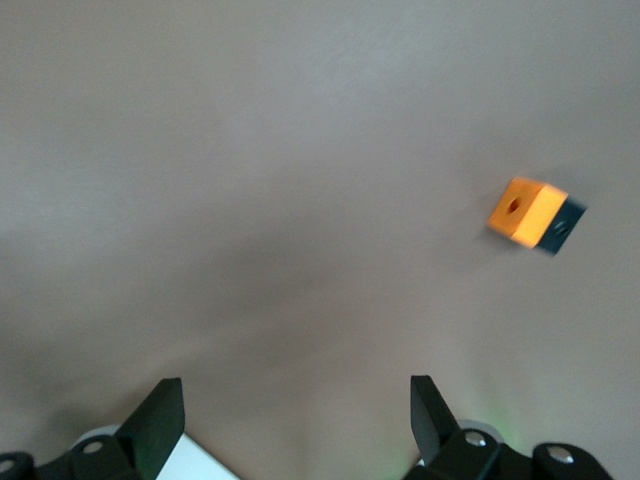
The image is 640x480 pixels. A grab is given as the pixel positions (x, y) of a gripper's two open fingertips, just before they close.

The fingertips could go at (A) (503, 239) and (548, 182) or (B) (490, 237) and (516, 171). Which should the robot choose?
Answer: A

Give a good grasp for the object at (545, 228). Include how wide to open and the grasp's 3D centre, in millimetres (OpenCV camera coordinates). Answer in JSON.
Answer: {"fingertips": [[509, 241], [559, 189]], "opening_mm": 89, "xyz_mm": [274, -33, 498]}

